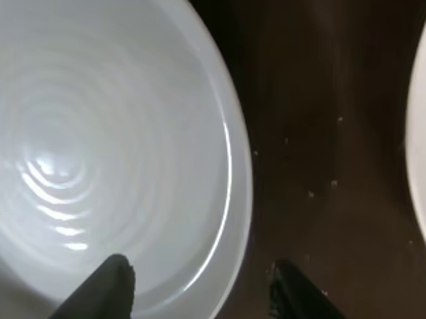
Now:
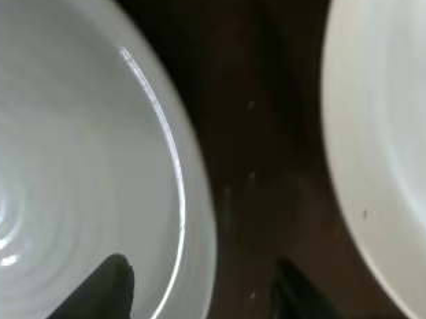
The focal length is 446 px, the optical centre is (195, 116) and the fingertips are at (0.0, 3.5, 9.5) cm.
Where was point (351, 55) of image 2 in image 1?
out of view
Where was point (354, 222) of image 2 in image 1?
out of view
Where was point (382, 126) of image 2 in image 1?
out of view
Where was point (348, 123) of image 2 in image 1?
out of view
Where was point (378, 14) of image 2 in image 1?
out of view
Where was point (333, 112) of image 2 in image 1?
[417, 133]
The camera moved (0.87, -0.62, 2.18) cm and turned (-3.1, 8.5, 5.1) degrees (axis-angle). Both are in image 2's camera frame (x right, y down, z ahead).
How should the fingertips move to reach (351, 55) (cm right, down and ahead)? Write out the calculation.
Match in image 1: out of view, so can't triangulate
Estimated depth ~ 10.1 cm
Right of the camera = (x - centre x) * depth / focal length = (351 - 195) * 10.1 / 446 = 3.5 cm
Down from the camera = (y - centre y) * depth / focal length = (55 - 116) * 10.1 / 446 = -1.4 cm
Offset = (right, down, depth) - fingertips = (3.5, -1.4, 10.1) - (0.0, 3.5, 9.5) = (3.5, -4.9, 0.6) cm
If I closed now, would that point be between the fingertips? no
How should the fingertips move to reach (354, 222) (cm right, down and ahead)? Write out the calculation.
Match in image 1: out of view, so can't triangulate
Estimated depth ~ 10.7 cm
Right of the camera = (x - centre x) * depth / focal length = (354 - 195) * 10.7 / 446 = 3.8 cm
Down from the camera = (y - centre y) * depth / focal length = (222 - 116) * 10.7 / 446 = 2.5 cm
Offset = (right, down, depth) - fingertips = (3.8, 2.5, 10.7) - (0.0, 3.5, 9.5) = (3.8, -1.0, 1.2) cm
If I closed now, would that point be between the fingertips? no
